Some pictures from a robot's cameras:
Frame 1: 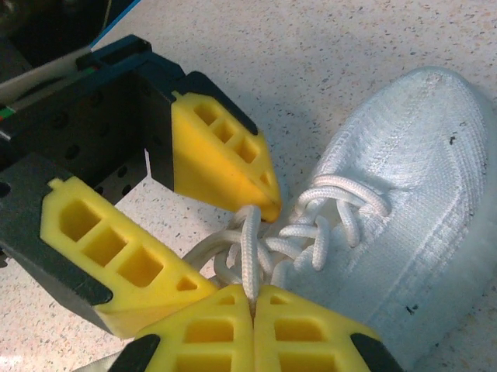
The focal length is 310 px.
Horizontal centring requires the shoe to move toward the left.
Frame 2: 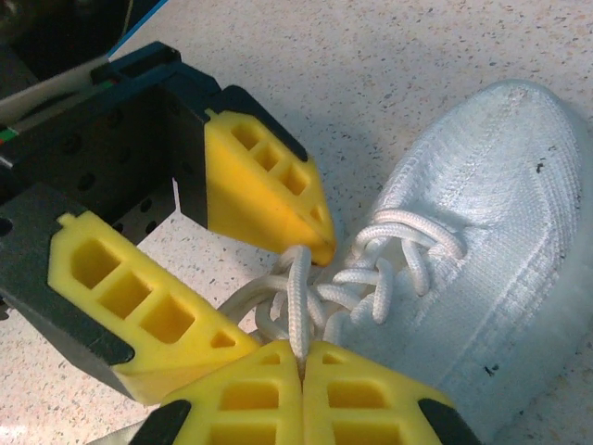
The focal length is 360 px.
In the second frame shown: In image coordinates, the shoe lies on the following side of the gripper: right.
